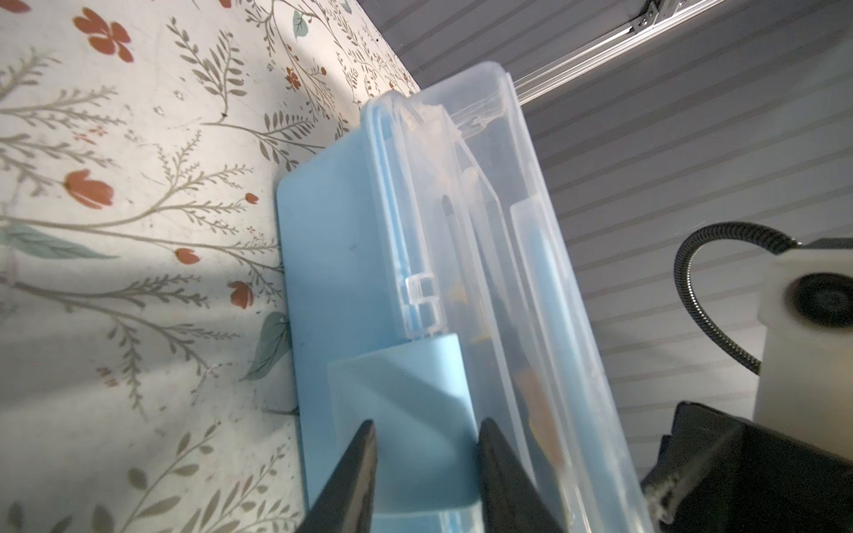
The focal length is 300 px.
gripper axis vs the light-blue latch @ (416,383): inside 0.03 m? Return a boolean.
true
